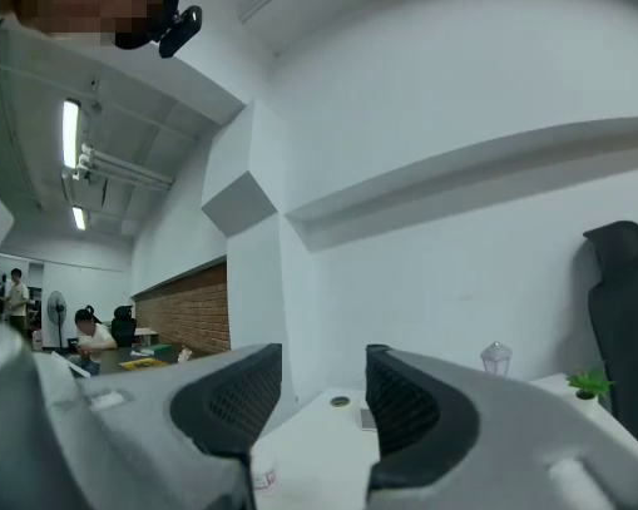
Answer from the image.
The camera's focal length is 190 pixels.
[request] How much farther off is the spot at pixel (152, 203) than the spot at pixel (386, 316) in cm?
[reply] 249.4
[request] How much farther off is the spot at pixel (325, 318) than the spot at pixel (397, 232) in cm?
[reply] 11.6
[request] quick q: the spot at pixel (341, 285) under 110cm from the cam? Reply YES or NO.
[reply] YES
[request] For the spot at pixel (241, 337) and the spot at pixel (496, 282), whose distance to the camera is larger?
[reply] spot at pixel (241, 337)
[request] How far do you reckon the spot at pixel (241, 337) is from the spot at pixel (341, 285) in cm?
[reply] 52.7
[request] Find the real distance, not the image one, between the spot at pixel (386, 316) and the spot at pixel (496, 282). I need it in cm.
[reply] 40.3
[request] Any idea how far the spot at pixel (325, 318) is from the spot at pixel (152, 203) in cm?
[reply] 447.1
